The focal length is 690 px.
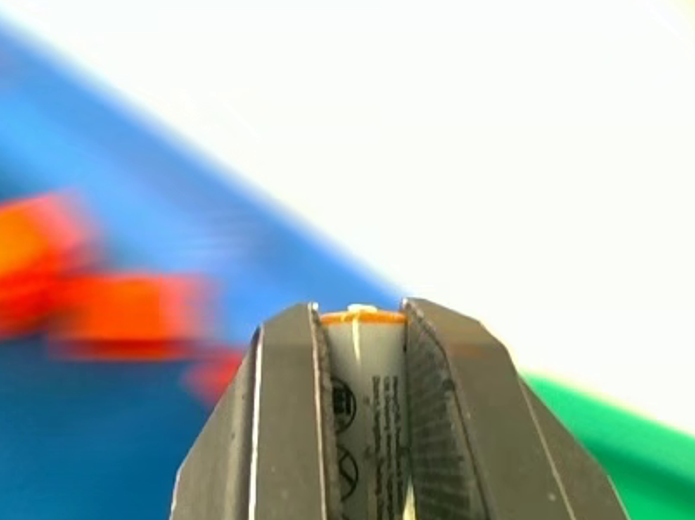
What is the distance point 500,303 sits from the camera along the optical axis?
243 millimetres

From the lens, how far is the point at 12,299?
0.190 m

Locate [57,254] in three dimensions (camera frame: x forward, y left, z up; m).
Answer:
(0.200, 0.089, 0.002)

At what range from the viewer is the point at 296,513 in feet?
0.188

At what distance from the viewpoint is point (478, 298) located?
241 mm

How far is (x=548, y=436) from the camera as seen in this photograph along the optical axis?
6.8 cm

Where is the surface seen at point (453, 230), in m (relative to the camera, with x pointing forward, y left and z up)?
(0.255, -0.038, 0.011)

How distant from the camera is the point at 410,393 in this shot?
9.0 centimetres

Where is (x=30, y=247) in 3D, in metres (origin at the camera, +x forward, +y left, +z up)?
(0.200, 0.097, 0.004)

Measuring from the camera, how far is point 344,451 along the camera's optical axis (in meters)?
0.088

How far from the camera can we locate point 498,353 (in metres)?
0.080

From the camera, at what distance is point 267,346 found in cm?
7.7
